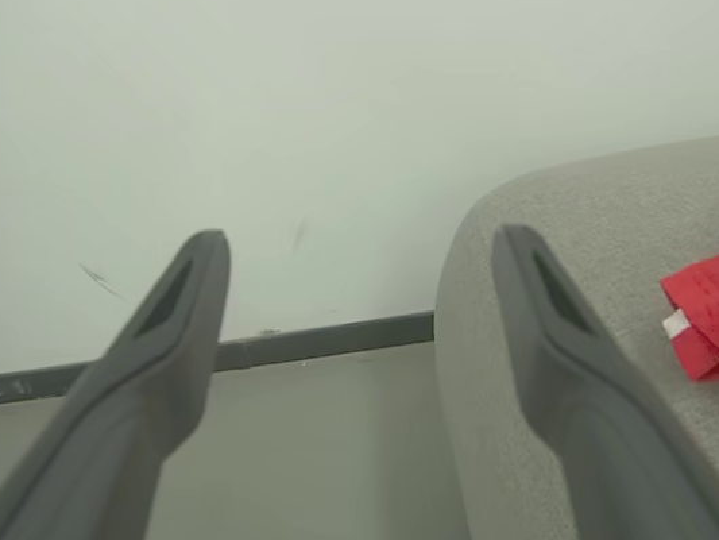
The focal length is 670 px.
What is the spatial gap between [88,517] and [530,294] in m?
0.063

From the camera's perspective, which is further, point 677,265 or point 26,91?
point 26,91

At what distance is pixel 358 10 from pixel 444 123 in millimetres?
158

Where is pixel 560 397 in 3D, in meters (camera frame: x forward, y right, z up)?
(0.084, 0.025, -0.016)

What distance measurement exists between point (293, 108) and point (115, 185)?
0.234 meters

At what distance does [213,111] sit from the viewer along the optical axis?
74.1 centimetres

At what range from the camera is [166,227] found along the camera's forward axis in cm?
80.9

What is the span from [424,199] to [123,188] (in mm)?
361

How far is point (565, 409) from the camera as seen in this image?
0.271 feet

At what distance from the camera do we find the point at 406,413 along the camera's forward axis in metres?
0.833

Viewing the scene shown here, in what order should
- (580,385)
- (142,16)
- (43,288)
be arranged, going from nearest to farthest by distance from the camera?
1. (580,385)
2. (142,16)
3. (43,288)

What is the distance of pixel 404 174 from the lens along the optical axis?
0.794m

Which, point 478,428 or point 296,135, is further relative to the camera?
point 296,135

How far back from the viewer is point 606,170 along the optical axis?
19.75 inches

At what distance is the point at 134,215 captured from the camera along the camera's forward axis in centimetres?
80.5

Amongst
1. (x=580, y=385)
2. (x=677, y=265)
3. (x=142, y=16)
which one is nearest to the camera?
(x=580, y=385)

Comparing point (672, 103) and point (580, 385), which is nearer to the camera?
point (580, 385)

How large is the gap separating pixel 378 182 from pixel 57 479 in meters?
0.743

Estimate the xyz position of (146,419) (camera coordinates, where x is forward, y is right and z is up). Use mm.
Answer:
(80, -26, -18)

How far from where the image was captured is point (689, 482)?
0.225 ft

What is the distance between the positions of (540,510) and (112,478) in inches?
11.40

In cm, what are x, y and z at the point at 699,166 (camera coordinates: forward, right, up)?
(46.8, 23.3, 7.1)

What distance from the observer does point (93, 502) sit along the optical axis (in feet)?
0.222
